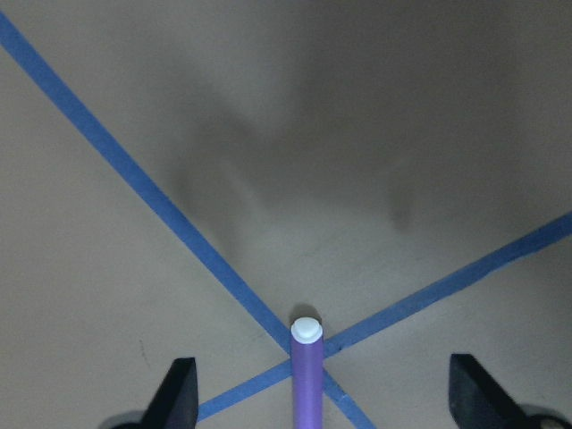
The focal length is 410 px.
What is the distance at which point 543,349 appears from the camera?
7.88 inches

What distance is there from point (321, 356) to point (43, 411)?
0.176 meters

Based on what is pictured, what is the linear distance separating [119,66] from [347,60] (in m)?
0.088

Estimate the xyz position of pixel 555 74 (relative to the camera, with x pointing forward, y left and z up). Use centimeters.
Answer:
(15.1, -9.7, 5.2)

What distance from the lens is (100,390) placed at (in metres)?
0.236

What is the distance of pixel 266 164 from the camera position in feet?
0.569

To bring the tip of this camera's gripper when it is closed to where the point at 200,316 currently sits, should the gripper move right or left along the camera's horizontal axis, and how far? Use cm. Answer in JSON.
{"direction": "left", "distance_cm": 5.7}

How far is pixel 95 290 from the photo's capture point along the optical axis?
0.208 m

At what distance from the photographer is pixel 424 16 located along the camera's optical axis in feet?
0.481

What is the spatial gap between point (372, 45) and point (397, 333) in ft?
0.436

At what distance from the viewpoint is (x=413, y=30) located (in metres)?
0.149

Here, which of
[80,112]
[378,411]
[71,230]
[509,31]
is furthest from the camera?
[378,411]

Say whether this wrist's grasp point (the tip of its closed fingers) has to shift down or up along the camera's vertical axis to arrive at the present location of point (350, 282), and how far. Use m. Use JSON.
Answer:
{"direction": "up", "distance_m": 0.026}

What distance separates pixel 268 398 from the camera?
0.228m

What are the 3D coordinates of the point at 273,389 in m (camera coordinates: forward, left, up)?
(0.225, 0.008, -0.094)

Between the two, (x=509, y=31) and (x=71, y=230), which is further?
(x=71, y=230)

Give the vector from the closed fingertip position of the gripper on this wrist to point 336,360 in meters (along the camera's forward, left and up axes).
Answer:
(0.053, -0.012, -0.017)

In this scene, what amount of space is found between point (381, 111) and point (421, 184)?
0.035 metres

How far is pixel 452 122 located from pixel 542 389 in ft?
0.489

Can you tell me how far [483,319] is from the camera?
0.643 feet

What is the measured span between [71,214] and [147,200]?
3.8cm

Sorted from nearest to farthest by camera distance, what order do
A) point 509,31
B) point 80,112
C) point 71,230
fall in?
point 509,31, point 80,112, point 71,230

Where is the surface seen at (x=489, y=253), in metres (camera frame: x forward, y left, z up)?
(0.182, -0.088, -0.016)

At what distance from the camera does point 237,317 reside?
0.680 ft

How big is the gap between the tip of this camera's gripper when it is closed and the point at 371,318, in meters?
0.050

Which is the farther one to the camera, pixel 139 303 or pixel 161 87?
pixel 139 303

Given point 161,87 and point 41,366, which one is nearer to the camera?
point 161,87
